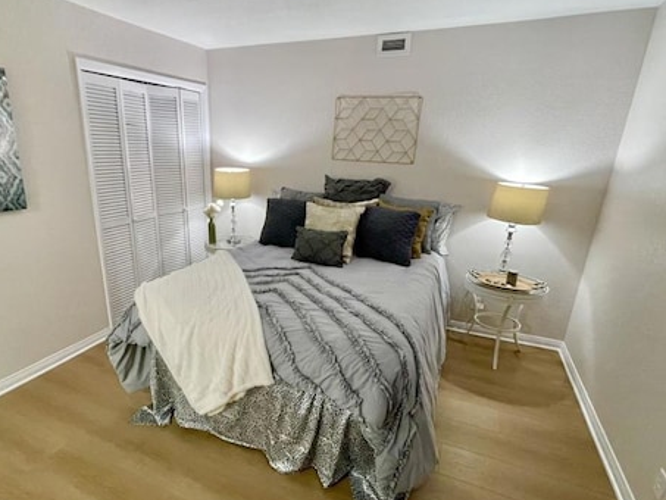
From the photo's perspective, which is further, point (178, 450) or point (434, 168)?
point (434, 168)

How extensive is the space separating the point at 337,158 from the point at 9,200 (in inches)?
97.4

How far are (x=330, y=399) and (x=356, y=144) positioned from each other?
2.37m

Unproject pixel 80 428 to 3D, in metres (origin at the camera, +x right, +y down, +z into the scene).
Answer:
(-1.41, 0.99, 1.85)

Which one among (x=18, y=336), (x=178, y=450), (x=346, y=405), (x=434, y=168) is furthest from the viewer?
(x=434, y=168)

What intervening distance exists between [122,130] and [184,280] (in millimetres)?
1557

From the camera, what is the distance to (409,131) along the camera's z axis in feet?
10.5

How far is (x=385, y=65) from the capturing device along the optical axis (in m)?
3.15

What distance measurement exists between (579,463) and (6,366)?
334cm

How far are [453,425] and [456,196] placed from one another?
1.78 m

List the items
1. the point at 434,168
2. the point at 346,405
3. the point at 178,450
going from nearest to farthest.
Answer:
the point at 346,405, the point at 178,450, the point at 434,168

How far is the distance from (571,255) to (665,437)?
1663 millimetres

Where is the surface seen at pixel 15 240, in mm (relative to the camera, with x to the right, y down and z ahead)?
(-1994, -59, 2081)

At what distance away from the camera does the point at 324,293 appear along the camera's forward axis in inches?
81.4

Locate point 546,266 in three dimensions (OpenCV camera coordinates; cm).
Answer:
(162, 14, 309)

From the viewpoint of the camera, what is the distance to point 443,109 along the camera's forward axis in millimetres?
3089

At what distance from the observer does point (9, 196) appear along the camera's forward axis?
199 centimetres

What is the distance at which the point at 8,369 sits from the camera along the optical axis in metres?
2.10

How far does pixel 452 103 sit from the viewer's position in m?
3.06

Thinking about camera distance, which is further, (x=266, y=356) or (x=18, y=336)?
(x=18, y=336)

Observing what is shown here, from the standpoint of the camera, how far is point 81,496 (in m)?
1.48

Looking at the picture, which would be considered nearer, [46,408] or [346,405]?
[346,405]

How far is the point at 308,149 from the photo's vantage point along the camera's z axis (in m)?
3.49
